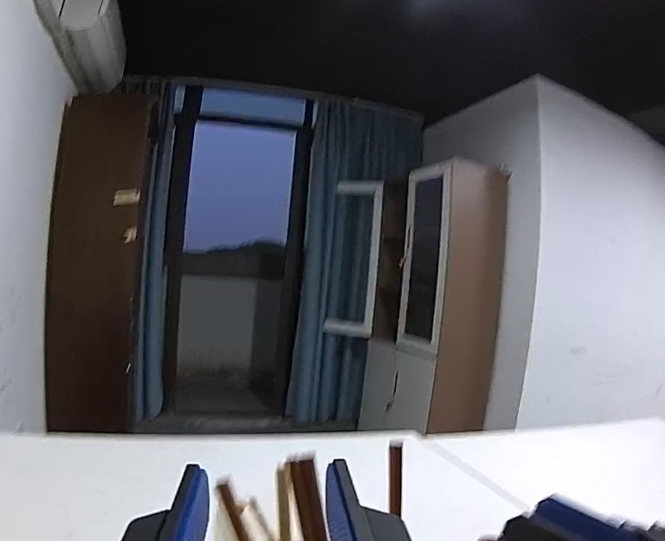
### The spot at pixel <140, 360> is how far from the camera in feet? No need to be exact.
9 feet

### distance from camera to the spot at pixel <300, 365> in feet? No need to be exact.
10 feet

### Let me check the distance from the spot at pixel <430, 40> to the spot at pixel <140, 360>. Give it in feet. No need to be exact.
9 feet

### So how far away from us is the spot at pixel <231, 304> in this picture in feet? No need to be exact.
11 feet

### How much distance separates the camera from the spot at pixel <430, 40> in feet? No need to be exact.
9 feet

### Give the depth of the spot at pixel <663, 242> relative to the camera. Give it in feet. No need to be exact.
8 feet

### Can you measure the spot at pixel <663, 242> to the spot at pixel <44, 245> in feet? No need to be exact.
12 feet

